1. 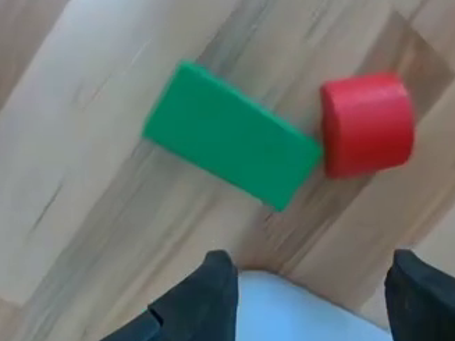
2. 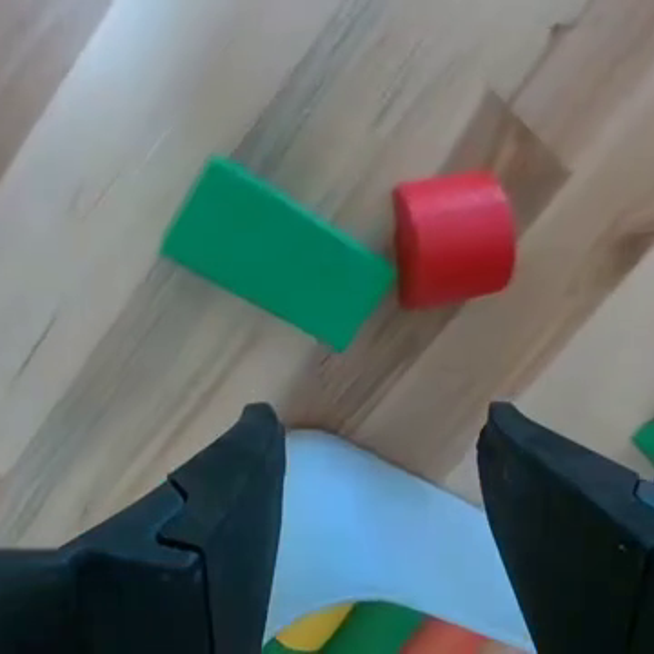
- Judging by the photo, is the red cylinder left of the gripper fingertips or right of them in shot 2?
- right
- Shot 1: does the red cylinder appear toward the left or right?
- right
